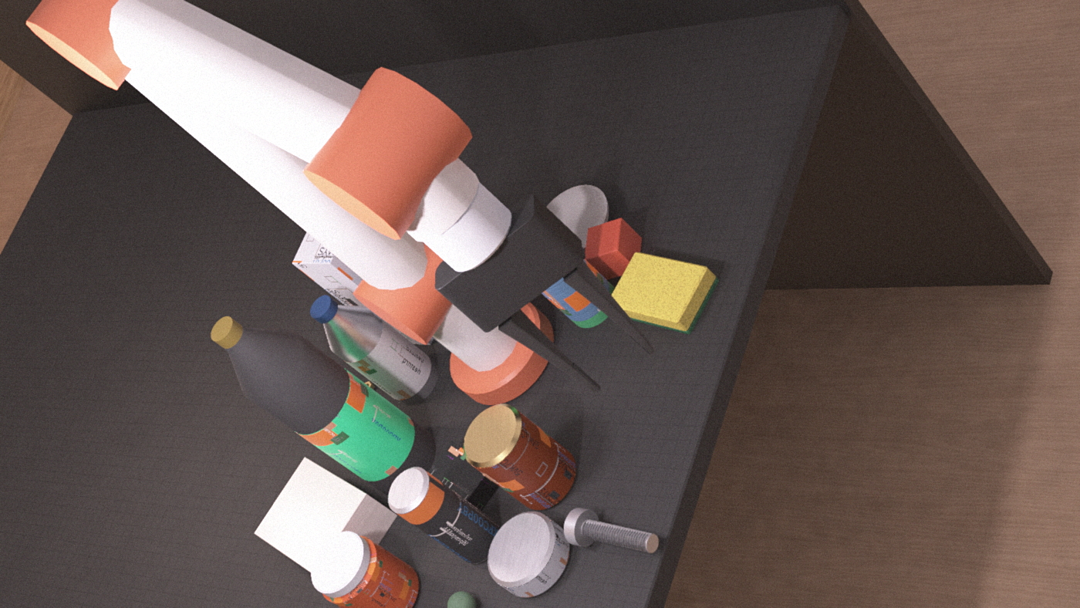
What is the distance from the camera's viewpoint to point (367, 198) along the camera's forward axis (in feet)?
4.462

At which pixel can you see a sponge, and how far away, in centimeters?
(664,292), 184.8 centimeters

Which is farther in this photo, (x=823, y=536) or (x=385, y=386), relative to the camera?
(x=823, y=536)

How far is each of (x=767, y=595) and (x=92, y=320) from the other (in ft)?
3.498

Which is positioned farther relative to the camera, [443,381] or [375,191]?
[443,381]

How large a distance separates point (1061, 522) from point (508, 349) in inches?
30.28

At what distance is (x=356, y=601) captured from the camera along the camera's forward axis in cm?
181.2

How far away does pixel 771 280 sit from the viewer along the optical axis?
263.3 centimetres

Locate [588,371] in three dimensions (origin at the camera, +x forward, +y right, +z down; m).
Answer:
(1.894, 0.053, 0.074)

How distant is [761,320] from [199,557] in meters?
0.966

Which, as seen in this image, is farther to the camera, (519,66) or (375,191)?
(519,66)

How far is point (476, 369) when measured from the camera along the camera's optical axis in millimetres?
1940

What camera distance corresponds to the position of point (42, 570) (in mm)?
2298

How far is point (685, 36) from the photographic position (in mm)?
2097

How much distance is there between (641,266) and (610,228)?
6.6 cm

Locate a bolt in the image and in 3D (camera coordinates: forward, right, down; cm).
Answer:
(592, 529), at (173.1, 5.3, 22.8)

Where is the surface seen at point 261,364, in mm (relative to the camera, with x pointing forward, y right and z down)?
(1798, -291, 63)

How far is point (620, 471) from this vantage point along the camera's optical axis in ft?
5.868

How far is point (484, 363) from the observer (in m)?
1.924
